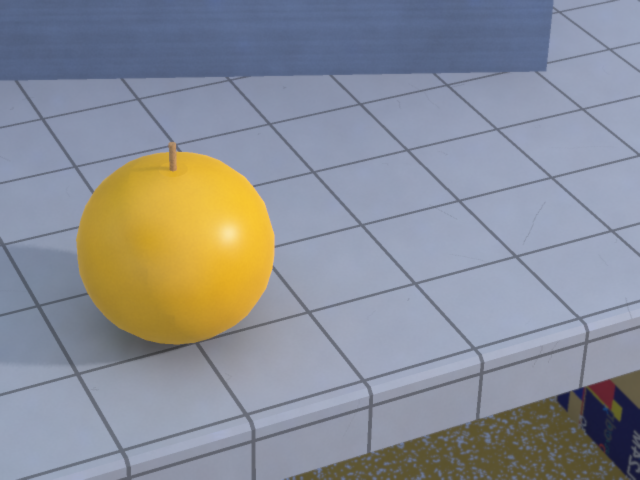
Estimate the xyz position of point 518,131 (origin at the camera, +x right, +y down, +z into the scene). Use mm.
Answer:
(86, -47, 725)

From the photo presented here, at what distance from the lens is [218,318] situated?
568 mm

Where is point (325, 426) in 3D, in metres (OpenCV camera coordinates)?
(0.002, 0.064, 0.572)

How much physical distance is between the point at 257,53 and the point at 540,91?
0.13 m

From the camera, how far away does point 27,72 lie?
754mm

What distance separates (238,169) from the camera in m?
0.69

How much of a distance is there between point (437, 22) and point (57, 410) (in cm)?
28.6

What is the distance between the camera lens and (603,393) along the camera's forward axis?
1.67m

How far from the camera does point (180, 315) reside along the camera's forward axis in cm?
56.1

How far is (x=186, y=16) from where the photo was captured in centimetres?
74.4

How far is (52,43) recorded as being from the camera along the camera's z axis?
747 millimetres

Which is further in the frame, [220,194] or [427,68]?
[427,68]

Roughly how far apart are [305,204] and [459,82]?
0.418 feet

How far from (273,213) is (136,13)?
134mm

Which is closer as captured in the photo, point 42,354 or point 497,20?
point 42,354

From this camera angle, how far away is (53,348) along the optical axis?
58.9 cm

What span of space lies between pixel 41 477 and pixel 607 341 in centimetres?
21.5

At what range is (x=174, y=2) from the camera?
0.74 metres

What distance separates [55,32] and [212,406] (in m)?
0.25

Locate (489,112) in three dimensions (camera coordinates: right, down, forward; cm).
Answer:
(7.5, -5.7, 73.8)
